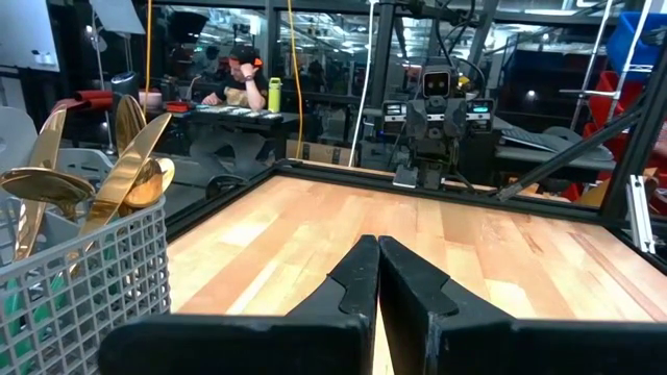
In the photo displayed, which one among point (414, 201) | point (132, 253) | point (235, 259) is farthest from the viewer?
point (414, 201)

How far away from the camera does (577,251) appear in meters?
0.552

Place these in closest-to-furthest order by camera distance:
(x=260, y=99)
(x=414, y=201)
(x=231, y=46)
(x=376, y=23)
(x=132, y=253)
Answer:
(x=132, y=253) → (x=414, y=201) → (x=376, y=23) → (x=260, y=99) → (x=231, y=46)

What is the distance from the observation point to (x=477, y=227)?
0.609 metres

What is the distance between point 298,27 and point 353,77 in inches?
28.95

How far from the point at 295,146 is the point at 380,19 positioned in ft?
7.346

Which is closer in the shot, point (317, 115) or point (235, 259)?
point (235, 259)

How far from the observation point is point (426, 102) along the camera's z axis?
581 mm

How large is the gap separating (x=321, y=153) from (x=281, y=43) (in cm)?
116.4

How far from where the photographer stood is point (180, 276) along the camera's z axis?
15.65 inches

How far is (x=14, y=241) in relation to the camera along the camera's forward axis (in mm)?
244

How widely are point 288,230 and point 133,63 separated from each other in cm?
360.3

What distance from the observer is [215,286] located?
385 millimetres

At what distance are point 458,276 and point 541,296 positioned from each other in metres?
0.102

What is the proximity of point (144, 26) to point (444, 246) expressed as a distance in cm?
379.1

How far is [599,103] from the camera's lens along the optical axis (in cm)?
199.7

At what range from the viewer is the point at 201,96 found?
9.153 feet

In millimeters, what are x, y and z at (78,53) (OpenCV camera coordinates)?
(-2471, -1320, 3197)

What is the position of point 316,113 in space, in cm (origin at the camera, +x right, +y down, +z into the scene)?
(-21.1, -81.5, 351.4)

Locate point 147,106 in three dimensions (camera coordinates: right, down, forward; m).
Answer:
(-1.205, -0.539, 2.135)

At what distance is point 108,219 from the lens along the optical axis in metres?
0.231

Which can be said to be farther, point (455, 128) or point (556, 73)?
point (556, 73)
